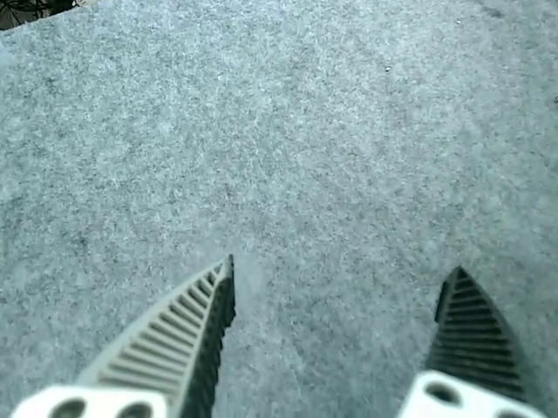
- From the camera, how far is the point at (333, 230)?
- 20.0 cm
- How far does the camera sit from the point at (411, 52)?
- 23.4 cm
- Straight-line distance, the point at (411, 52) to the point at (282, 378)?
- 19.4 cm
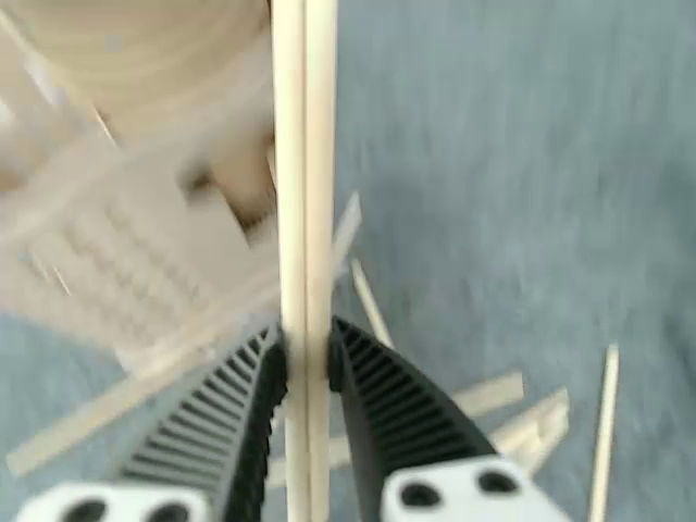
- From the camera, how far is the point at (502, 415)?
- 25.5 cm
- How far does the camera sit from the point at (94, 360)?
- 28.1 cm
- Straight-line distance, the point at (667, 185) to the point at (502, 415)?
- 17.1 cm
